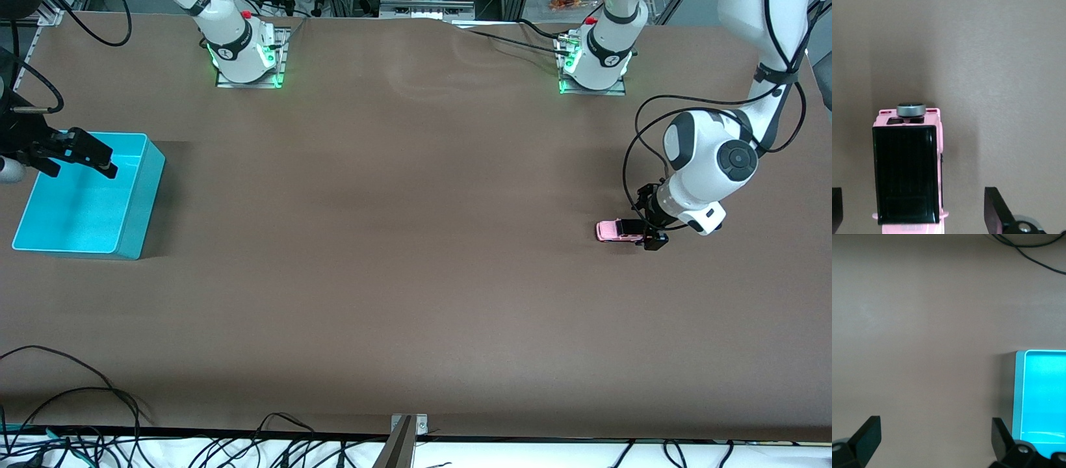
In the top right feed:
Estimate depth: the jeep at (908, 178). Answer in inches. No need to be exact.
Answer:
Close to 6 inches.
